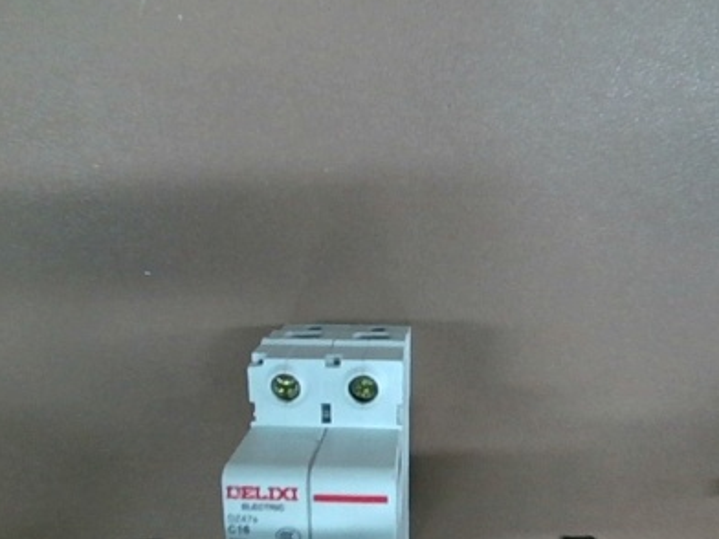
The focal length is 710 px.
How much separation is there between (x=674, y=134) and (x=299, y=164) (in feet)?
0.323

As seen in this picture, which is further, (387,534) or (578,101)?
(578,101)

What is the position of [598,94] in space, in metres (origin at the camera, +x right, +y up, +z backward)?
(0.062, 0.045, -0.181)

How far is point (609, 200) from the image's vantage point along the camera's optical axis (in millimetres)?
185

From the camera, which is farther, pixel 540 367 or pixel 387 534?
pixel 540 367

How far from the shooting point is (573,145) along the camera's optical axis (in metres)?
0.184

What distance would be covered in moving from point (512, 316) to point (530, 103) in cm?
5.7

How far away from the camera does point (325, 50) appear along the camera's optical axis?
0.615 ft

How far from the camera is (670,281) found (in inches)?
7.33

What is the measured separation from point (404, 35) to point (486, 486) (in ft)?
0.417

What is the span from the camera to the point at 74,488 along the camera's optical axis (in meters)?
0.217

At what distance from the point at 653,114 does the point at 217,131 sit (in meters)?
0.115

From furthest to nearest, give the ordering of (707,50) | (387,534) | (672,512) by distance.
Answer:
(672,512) → (707,50) → (387,534)

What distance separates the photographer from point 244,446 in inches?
5.91

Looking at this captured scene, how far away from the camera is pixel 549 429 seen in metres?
0.197

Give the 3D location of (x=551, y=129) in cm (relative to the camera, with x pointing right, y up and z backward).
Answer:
(5.0, 3.7, -18.4)

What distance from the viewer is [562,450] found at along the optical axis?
0.647 ft

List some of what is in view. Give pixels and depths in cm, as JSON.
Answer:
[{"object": "circuit breaker", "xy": [318, 497], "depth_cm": 13.9}]
